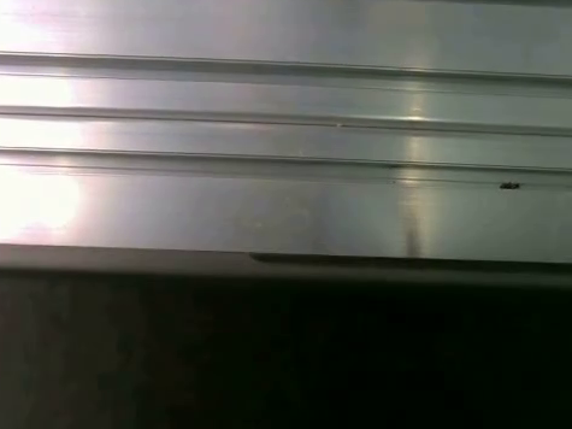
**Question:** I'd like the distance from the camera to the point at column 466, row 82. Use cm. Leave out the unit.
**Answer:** 21.4

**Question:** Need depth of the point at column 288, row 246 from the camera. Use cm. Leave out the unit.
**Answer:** 20.9

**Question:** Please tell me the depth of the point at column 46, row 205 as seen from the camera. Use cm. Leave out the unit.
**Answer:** 20.0

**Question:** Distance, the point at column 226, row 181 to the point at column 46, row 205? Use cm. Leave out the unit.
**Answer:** 7.9

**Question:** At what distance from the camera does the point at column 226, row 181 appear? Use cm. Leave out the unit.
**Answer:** 20.7

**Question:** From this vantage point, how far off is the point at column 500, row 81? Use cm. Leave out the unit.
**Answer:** 21.5

